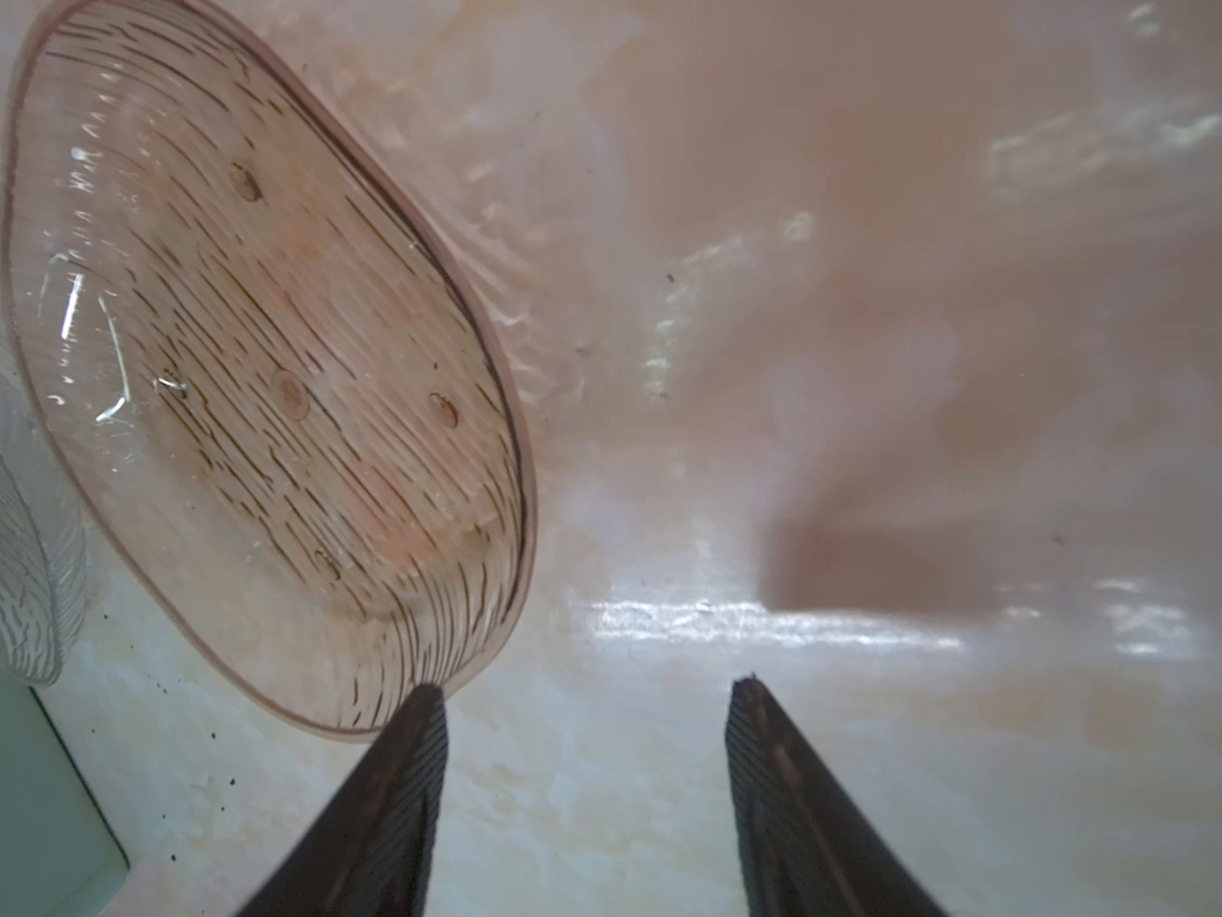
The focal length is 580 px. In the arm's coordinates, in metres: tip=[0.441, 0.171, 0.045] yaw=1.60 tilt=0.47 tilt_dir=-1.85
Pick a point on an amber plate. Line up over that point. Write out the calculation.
Amber plate: at (265, 366)
Where the gripper would land: (638, 602)
Error right in the image ≈ -0.098 m
Error up in the image ≈ 0.035 m
Image right, in the arm's axes = (cos(yaw), sin(yaw)) = (cos(1.60), sin(1.60)) = (-0.029, 1.000)
Image up, in the arm's axes = (-sin(yaw), cos(yaw)) = (-1.000, -0.029)
Move = error right × image right + error up × image up = -0.098 × (-0.029, 1.000) + 0.035 × (-1.000, -0.029) = (-0.032, -0.099) m
Goal = tip + move = (0.441, 0.171) + (-0.032, -0.099) = (0.409, 0.072) m
Distance to move = √((-0.032)² + (-0.099)²) = 0.104 m
Lined up before the move (within 0.02 m)? 0.104 ≥ 0.02, so no
